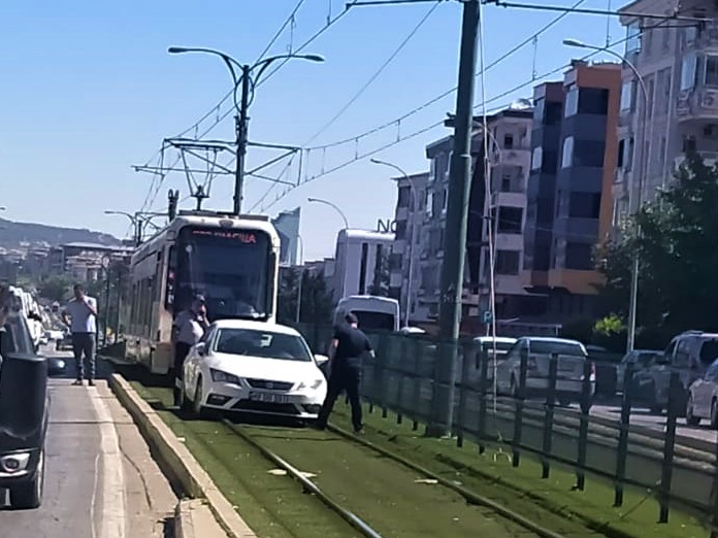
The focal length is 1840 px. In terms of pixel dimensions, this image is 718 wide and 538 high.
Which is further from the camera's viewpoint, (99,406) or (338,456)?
(99,406)

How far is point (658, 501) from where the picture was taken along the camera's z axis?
1593 centimetres

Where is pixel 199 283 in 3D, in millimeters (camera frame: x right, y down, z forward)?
(-3200, 300, 37317)

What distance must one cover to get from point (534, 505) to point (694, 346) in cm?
2410

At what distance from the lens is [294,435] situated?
25664mm

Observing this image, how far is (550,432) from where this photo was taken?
64.9 ft

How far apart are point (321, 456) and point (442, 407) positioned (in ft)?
12.3

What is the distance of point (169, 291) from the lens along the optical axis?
3748cm

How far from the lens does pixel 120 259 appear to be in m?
60.7

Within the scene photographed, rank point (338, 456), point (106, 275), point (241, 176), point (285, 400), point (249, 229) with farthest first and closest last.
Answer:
1. point (106, 275)
2. point (241, 176)
3. point (249, 229)
4. point (285, 400)
5. point (338, 456)

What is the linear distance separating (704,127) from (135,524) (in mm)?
63708

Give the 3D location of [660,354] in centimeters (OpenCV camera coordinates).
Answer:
(723, 204, 4392)

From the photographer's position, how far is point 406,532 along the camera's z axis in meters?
14.9

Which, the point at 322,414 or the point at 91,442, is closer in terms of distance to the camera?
the point at 91,442

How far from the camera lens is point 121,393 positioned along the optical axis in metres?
33.1

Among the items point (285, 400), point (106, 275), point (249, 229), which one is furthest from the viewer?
point (106, 275)

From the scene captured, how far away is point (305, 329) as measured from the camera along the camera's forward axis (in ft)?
151

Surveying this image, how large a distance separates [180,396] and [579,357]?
41.2ft

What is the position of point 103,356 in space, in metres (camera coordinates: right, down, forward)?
(-8.14, 2.78, 59.44)

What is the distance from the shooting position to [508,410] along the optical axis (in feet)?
72.4

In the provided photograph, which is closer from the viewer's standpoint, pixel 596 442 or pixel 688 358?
pixel 596 442

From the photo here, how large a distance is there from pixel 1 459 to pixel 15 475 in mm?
365

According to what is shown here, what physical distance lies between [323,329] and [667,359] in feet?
27.6
